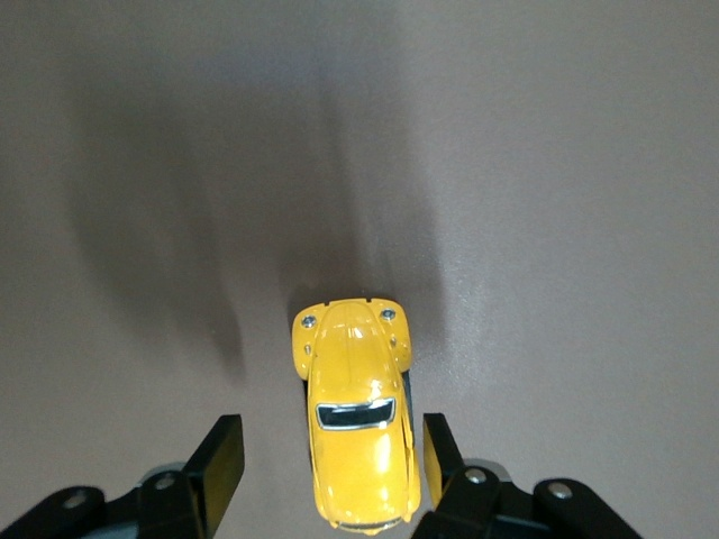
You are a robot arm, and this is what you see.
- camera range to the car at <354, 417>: 5.8 inches
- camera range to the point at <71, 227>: 7.0 inches
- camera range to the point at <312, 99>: 6.7 inches
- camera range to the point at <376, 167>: 6.9 inches
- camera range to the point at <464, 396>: 7.6 inches
